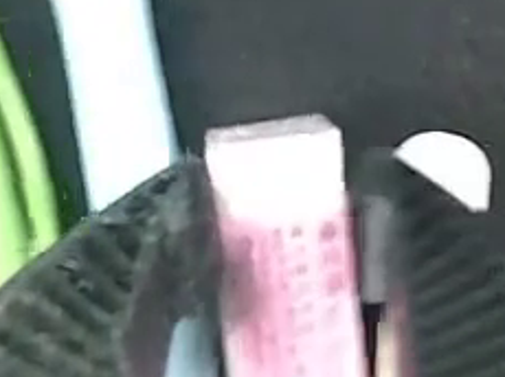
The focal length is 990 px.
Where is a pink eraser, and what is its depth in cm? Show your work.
Location: (286, 360)
Endpoints: (226, 367), (362, 354)
Apparent size = sqrt((362 - 226)^2 + (367 - 354)^2) = 137 px
Physical size: about 1.7 cm
Depth = focal length * physical size / apparent size = 990 * 1.7 / 137 = 12.3 cm
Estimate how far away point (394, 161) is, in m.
0.127
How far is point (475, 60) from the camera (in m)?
0.131
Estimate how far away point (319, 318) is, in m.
0.124
